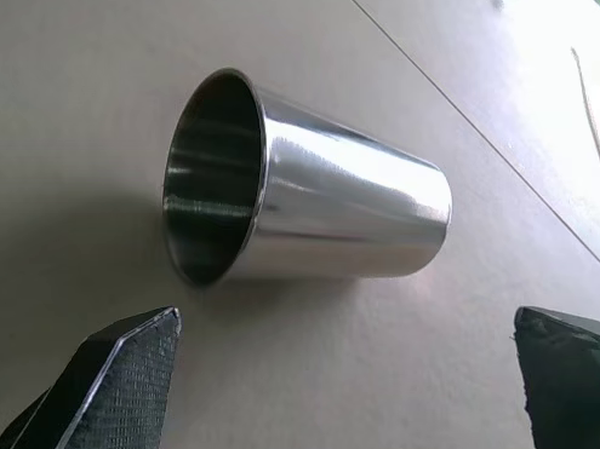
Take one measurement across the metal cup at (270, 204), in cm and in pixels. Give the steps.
Actual span ~ 9.8 cm
Opposite edges: (168, 155), (412, 273)
Apparent span = sqrt((412 - 168)**2 + (273 - 155)**2) = 271 px
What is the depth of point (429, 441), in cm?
16.5
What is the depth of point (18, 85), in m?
0.14
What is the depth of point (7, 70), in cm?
14.5
